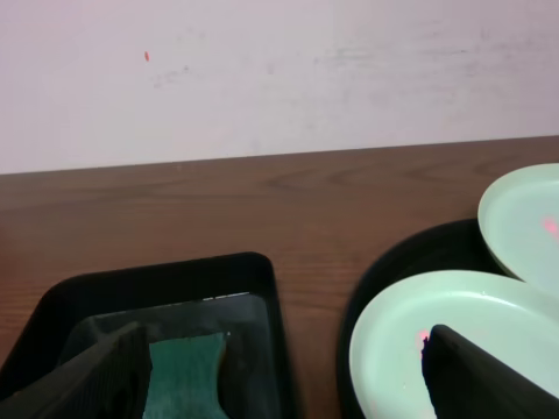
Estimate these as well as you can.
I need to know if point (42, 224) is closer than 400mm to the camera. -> No.
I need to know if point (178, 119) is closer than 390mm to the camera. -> No.
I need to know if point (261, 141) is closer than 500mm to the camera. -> No.
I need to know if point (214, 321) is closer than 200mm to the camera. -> No.
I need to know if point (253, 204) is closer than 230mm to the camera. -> No.
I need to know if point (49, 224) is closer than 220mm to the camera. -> No.
